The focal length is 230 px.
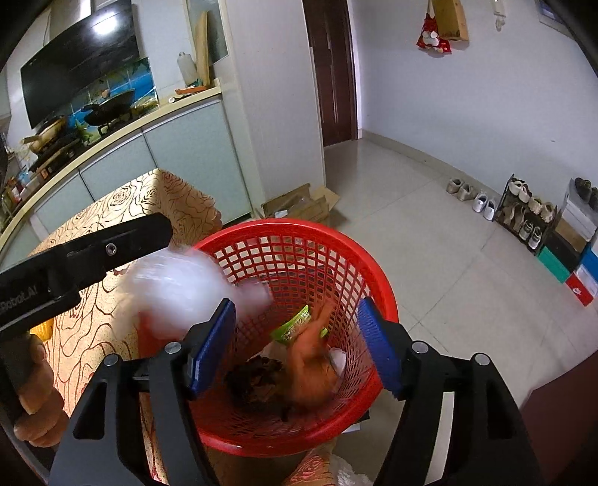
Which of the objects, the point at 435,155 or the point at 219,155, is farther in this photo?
the point at 435,155

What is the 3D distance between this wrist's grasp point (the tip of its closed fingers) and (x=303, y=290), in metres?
0.137

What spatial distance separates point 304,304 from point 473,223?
1.340 meters

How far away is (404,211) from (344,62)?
1460mm

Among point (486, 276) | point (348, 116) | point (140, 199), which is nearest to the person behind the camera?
point (140, 199)

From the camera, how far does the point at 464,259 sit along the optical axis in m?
0.929

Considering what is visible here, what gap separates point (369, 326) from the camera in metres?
0.098

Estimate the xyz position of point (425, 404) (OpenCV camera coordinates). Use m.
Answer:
(0.037, 0.045, 0.046)

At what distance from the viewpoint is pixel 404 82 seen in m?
1.336

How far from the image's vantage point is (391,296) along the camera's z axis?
6.02 inches

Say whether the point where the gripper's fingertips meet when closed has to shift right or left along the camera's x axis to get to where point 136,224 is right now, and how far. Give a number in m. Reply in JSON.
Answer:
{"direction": "left", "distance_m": 0.075}

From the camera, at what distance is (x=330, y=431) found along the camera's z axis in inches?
3.71

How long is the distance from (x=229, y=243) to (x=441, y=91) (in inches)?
70.27

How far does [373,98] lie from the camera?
5.595 ft

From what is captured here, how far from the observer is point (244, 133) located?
0.814 metres

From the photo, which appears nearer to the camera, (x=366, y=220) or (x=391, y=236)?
(x=391, y=236)

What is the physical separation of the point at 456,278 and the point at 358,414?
1042 mm

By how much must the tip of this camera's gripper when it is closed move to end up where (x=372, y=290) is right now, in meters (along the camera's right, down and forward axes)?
(0.058, -0.001, 0.042)

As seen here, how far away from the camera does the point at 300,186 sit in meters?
1.043

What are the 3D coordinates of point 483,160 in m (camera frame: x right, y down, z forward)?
(1.296, -0.593, 1.129)

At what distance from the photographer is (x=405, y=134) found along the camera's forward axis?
5.401 ft

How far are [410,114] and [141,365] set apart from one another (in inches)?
80.82

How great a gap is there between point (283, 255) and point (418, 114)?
72.94 inches

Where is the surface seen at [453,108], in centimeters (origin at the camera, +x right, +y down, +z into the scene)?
(110.1, -96.2, 111.8)

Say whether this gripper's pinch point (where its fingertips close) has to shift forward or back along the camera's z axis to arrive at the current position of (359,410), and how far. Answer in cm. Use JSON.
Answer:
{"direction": "back", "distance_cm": 2.8}

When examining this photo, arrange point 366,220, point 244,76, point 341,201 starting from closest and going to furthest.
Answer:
point 244,76, point 366,220, point 341,201

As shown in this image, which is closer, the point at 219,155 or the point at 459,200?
the point at 219,155
